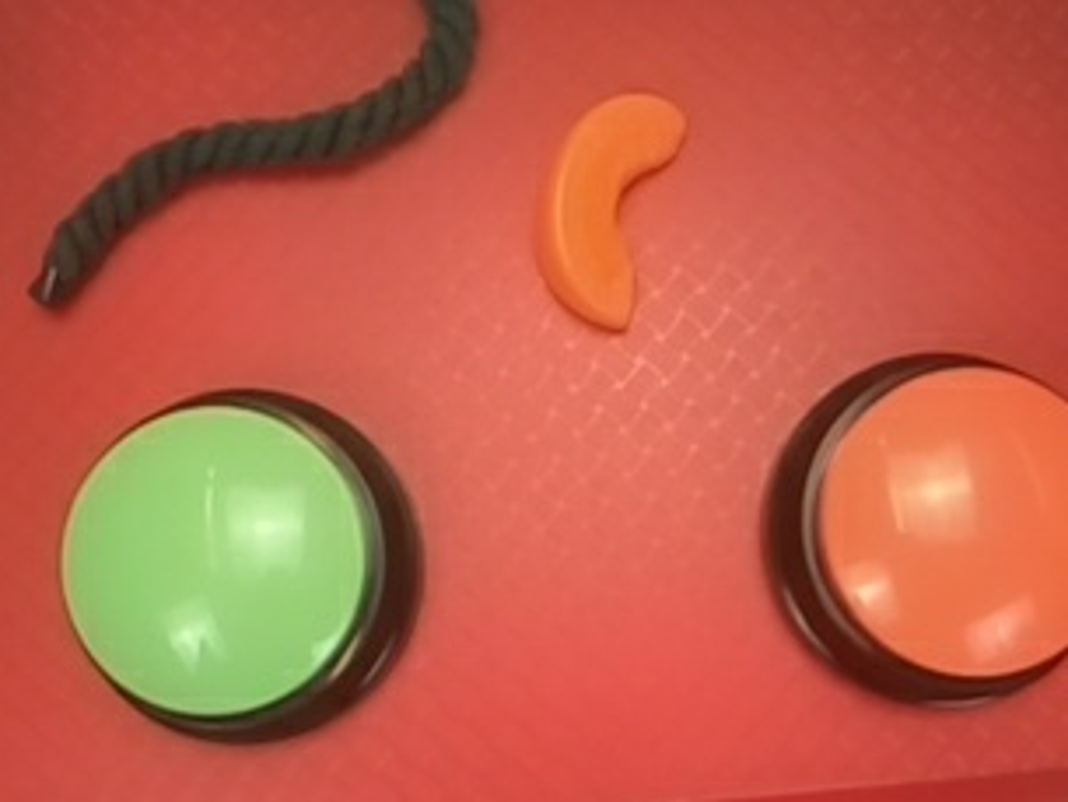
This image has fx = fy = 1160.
If the camera pans steadily, which direction, left or right, keeps the red tray seen at <957, 1> in view the longest? -> right
If the orange button seen at <964, 516> tows the pale green domed button seen at <225, 562> behind it, which way is the pair heading in the image, left or right? -> right
Pulling the orange button seen at <964, 516> toward the side edge of the photo it's farthest from: right or left? -> left
If a crop mistakenly cut the part of the red tray seen at <957, 1> out of the photo, which half was kept, left or right? -> left
